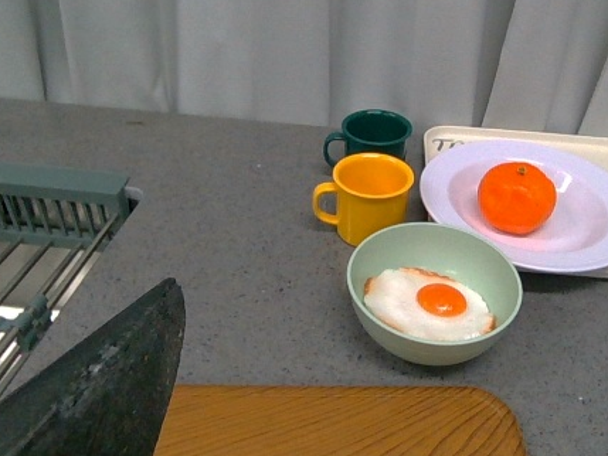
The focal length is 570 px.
[INFO] the plate vs the bowl farther: The plate
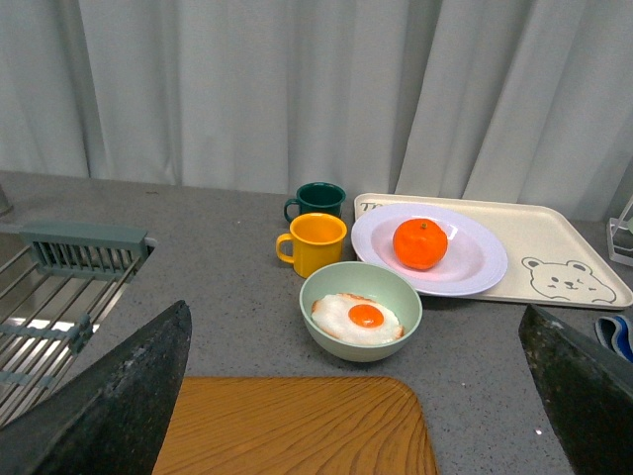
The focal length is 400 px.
[INFO] the bowl vs the plate farther: The plate
